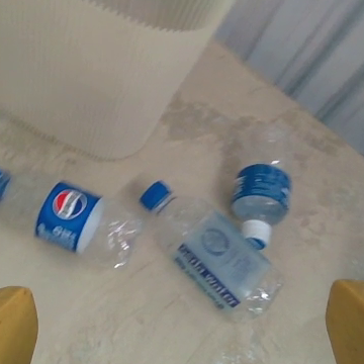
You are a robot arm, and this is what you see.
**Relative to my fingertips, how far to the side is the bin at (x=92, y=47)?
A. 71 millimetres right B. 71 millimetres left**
B. 71 millimetres left

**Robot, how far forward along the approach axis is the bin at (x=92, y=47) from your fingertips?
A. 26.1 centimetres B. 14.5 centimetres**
A. 26.1 centimetres

